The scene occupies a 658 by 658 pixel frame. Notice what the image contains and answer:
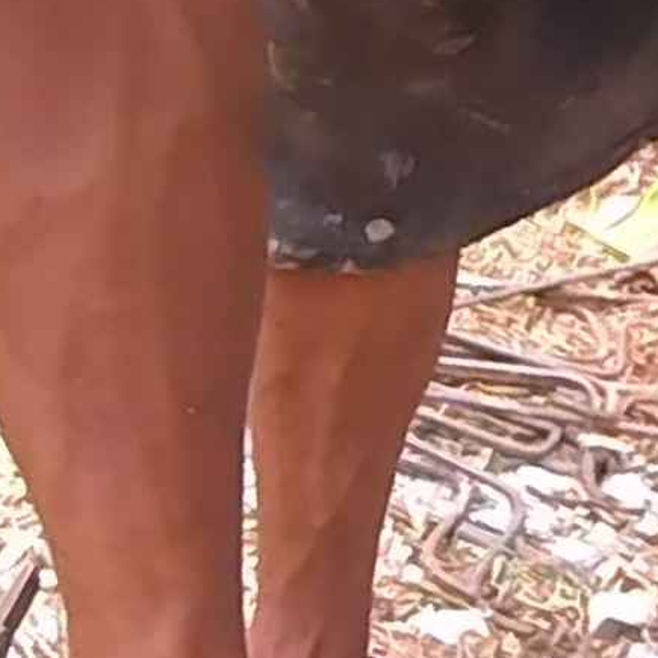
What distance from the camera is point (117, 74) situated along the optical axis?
0.230 meters

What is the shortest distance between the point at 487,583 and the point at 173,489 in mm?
566

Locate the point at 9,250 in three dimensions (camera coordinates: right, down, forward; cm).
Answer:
(-6.6, -1.6, 23.8)

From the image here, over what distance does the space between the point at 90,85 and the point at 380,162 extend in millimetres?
212

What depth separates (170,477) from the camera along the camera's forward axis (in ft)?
0.810

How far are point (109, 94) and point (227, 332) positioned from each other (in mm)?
53

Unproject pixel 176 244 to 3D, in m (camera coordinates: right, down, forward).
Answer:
(-0.031, -0.017, 0.237)

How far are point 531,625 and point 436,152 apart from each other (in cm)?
41.8

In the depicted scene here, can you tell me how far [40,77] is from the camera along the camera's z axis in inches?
8.98

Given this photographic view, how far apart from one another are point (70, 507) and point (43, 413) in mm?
23

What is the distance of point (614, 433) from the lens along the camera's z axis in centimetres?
93.3

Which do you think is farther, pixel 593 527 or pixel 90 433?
pixel 593 527

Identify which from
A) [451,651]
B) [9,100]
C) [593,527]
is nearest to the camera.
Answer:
[9,100]

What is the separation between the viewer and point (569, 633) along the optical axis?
29.35 inches

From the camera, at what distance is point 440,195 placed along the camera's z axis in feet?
1.494

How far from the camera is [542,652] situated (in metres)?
0.730

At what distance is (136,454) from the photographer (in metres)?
0.246

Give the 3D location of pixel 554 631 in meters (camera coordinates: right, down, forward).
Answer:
(0.152, 0.204, 0.747)

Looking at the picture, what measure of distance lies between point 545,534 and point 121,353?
63.2 centimetres

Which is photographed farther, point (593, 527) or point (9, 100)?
point (593, 527)

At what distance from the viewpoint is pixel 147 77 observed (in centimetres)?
23.3

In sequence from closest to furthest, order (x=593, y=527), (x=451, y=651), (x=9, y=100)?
(x=9, y=100) → (x=451, y=651) → (x=593, y=527)
